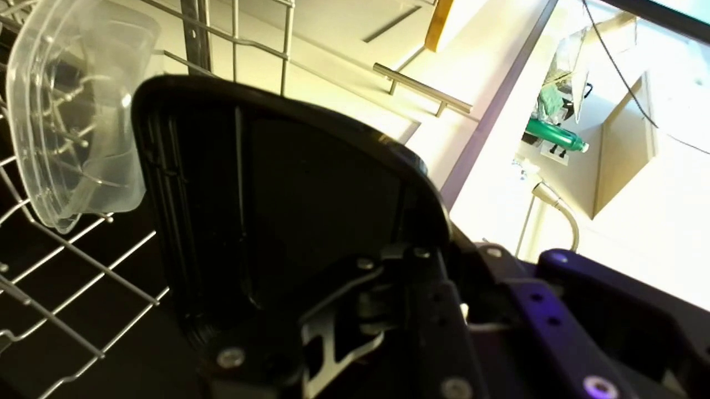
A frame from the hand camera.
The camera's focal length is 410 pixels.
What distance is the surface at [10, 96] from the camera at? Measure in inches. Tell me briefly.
About 8.9 in from the camera.
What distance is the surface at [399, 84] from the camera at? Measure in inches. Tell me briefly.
About 23.4 in from the camera.
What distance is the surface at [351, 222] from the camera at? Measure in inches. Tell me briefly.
About 7.0 in from the camera.
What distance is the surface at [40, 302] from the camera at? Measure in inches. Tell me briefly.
About 13.9 in from the camera.
